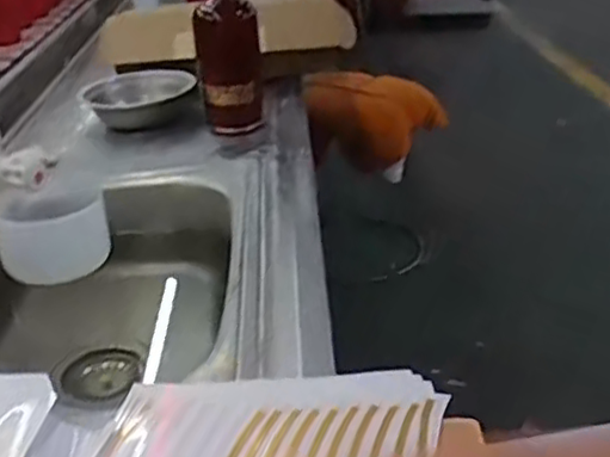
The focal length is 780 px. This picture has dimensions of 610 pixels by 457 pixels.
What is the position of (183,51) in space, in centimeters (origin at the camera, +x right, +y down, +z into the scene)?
(-18.5, -26.8, 118.9)

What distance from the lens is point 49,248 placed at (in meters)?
0.842

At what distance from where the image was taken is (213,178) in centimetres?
91.5

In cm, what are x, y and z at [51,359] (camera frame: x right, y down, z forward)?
(-27.8, 14.4, 84.9)

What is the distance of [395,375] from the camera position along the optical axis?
539 mm

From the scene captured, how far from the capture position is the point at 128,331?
2.900 feet

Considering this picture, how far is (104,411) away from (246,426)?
0.251 m

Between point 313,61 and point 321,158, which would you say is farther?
point 321,158

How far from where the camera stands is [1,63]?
138.6 centimetres

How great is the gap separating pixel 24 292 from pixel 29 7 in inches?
40.69

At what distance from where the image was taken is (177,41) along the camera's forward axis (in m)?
1.206

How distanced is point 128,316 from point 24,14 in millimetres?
996

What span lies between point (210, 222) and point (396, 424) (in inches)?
16.85

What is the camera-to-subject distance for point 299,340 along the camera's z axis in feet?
1.998

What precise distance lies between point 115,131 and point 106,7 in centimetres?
80.5

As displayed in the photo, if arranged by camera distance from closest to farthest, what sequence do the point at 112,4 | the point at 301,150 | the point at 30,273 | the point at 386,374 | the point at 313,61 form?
the point at 386,374 → the point at 30,273 → the point at 301,150 → the point at 313,61 → the point at 112,4

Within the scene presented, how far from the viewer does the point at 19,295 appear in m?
0.846

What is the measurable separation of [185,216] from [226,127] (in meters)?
0.217

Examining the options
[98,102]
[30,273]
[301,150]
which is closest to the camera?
[30,273]

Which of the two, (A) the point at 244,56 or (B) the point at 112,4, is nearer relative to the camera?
(A) the point at 244,56

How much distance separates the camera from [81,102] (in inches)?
43.00

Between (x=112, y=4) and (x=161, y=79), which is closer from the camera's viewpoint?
(x=161, y=79)

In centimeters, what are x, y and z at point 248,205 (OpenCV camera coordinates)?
(-6.1, -2.5, 85.1)
